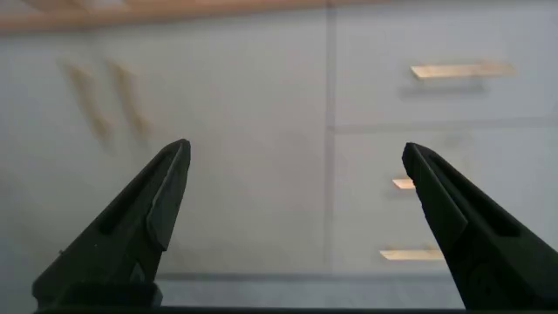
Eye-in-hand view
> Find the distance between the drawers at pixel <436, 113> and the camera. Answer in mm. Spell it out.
five hundred forty-four millimetres
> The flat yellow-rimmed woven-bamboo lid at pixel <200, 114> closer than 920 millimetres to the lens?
no flat yellow-rimmed woven-bamboo lid in view
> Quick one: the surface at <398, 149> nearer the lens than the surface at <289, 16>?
no
